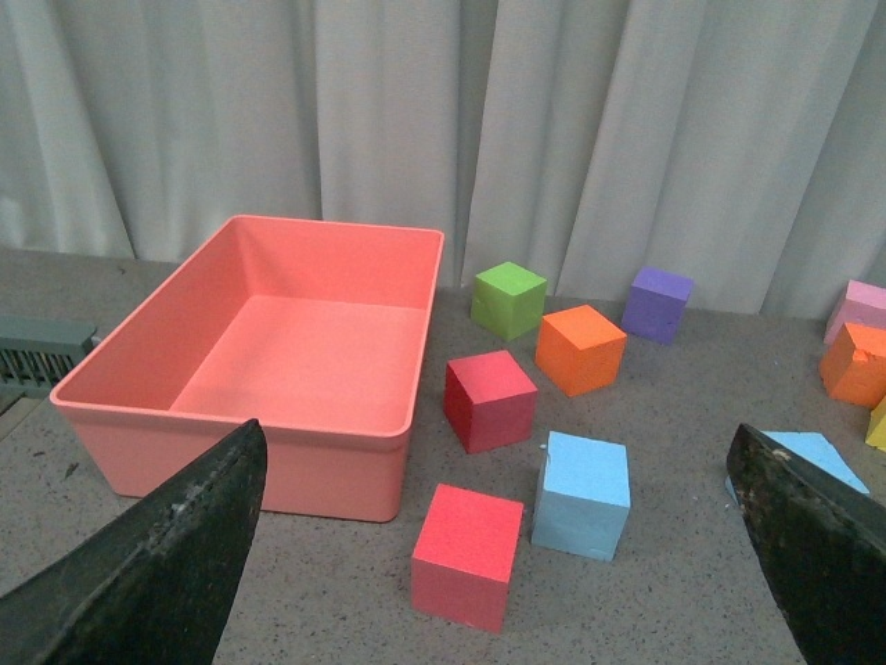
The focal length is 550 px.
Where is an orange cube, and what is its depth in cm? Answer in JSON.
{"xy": [579, 349], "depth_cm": 52.7}
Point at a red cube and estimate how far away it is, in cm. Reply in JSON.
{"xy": [465, 547], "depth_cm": 34.0}
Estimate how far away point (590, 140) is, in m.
0.641
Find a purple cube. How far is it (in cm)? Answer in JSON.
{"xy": [659, 294], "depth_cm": 62.8}
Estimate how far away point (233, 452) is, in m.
0.087
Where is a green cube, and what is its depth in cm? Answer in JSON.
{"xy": [508, 291], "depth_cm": 61.8}
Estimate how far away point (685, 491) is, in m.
0.465
